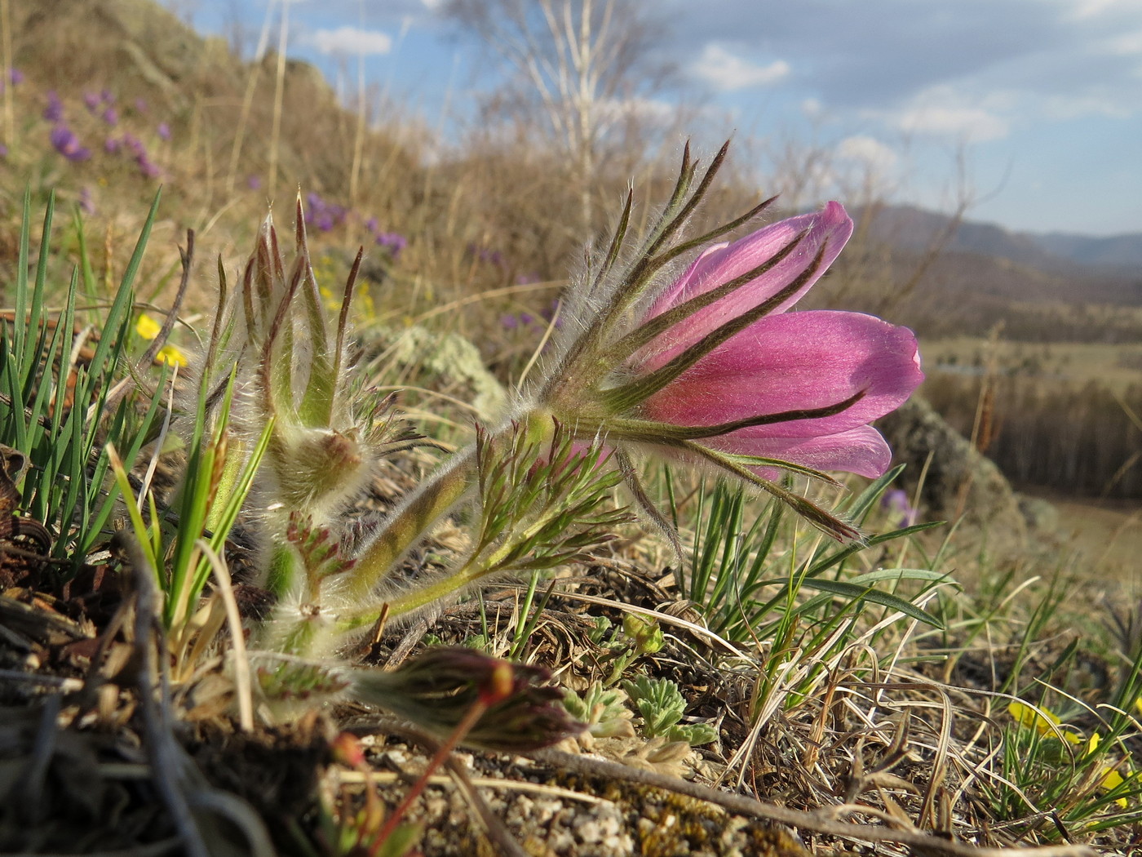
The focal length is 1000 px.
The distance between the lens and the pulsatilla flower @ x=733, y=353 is 14.3 cm.
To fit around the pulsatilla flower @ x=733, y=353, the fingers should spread 4.7 cm.
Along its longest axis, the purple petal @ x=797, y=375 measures 4.0 cm.
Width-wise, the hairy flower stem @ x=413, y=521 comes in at 0.6 cm.
